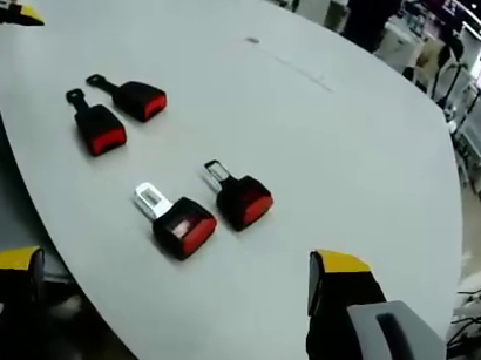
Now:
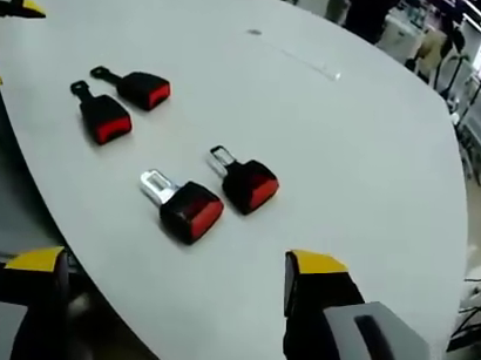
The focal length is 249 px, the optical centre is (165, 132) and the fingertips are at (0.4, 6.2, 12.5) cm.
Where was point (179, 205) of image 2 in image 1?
[172, 221]
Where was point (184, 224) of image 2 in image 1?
[177, 240]
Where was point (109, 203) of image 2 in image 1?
[103, 217]
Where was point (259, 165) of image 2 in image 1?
[254, 181]
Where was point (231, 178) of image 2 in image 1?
[225, 194]
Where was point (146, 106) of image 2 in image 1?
[141, 117]
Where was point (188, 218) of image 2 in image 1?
[180, 235]
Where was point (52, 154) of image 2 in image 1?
[46, 165]
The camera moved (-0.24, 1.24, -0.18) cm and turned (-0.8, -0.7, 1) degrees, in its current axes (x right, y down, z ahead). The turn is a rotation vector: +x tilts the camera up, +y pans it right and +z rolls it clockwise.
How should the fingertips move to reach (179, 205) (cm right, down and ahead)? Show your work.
Match in image 1: (172, 221)
Lens distortion: too large to triangulate
Depth by eye: about 22.9 cm
Right of the camera: about 1.3 cm
Down from the camera: about 6.9 cm
From the fingertips = (right, down, depth) - fingertips = (1.3, 6.9, 22.9) - (0.4, 6.2, 12.5) = (0.9, 0.7, 10.4) cm
Between the fingers? no
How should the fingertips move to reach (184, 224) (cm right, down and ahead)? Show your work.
Match in image 1: (177, 240)
Lens distortion: too large to triangulate
Depth by eye: about 21.7 cm
Right of the camera: about 1.7 cm
Down from the camera: about 8.4 cm
From the fingertips = (right, down, depth) - fingertips = (1.7, 8.4, 21.7) - (0.4, 6.2, 12.5) = (1.3, 2.2, 9.2) cm
Between the fingers? no
